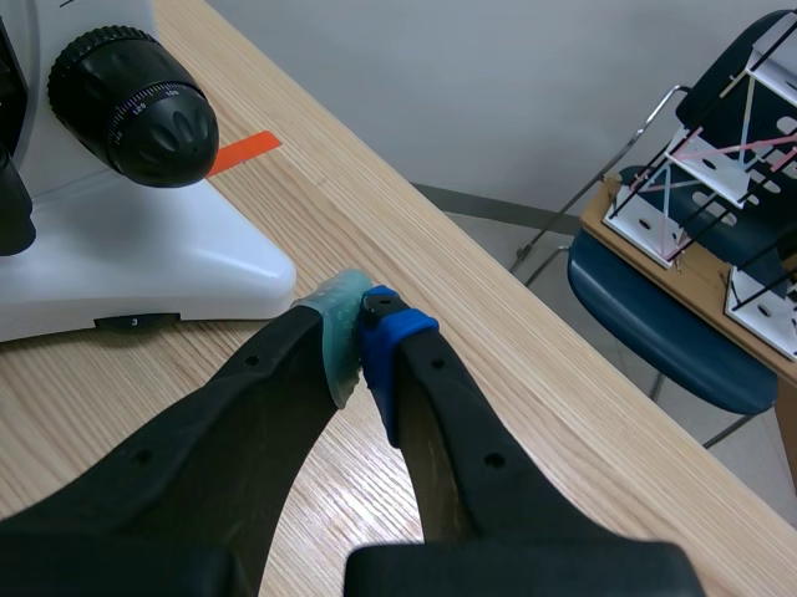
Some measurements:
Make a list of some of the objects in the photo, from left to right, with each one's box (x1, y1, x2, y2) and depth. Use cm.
1. white microscope: [0, 0, 295, 342], 25.5 cm
2. orange tape strip: [208, 132, 281, 178], 38.4 cm
3. blue chair: [567, 231, 777, 449], 87.8 cm
4. brown wooden board: [582, 182, 797, 384], 94.0 cm

